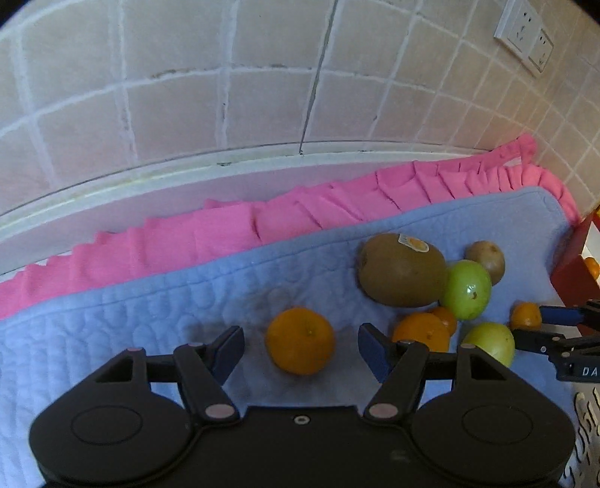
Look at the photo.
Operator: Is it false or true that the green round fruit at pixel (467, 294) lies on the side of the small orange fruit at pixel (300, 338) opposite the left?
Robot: True
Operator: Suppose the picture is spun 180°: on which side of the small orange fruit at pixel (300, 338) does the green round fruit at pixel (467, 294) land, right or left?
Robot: Left
